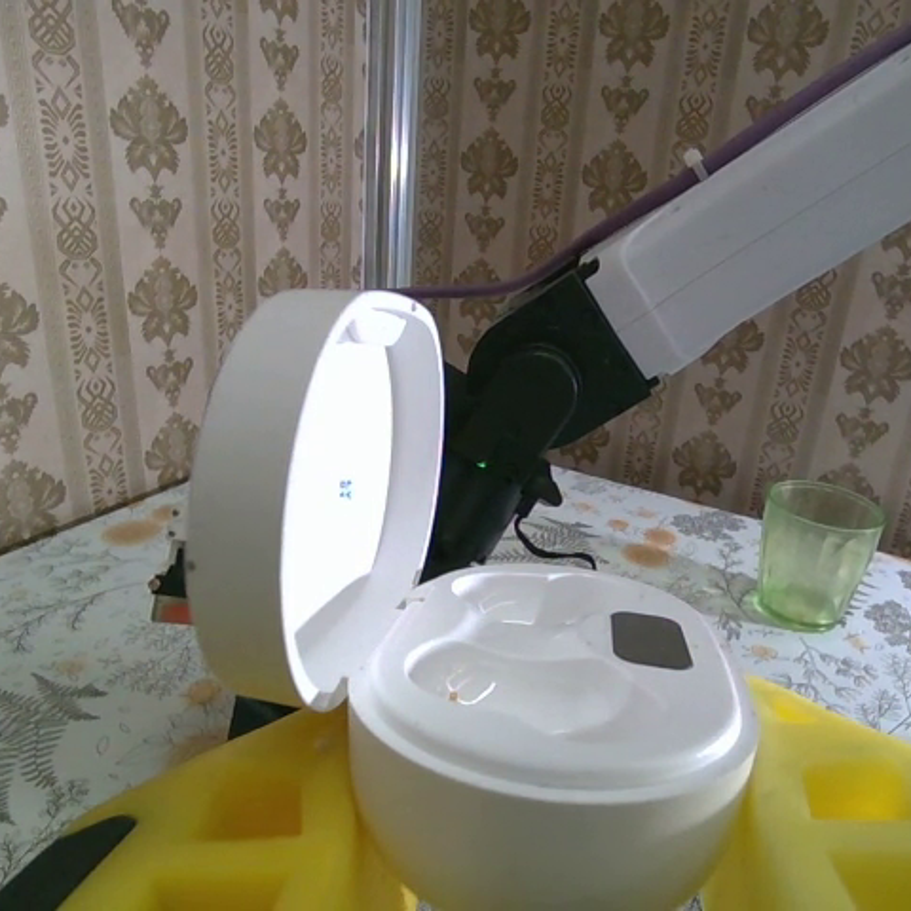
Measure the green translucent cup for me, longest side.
0.110 meters
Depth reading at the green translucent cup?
0.499 meters
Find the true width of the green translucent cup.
0.071 meters
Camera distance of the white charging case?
0.062 meters
